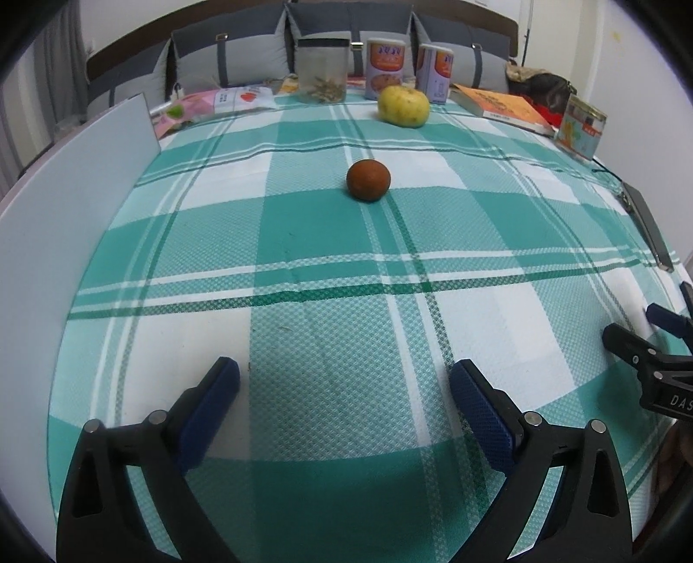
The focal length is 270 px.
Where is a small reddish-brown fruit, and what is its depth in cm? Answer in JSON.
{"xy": [367, 176], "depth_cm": 17.3}
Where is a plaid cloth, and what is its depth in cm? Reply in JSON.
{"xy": [499, 253], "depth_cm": 16.0}
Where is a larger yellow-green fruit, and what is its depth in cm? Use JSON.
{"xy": [403, 106], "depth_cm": 26.7}
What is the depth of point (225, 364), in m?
0.100
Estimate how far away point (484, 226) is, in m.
0.176
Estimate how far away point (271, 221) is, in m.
0.174
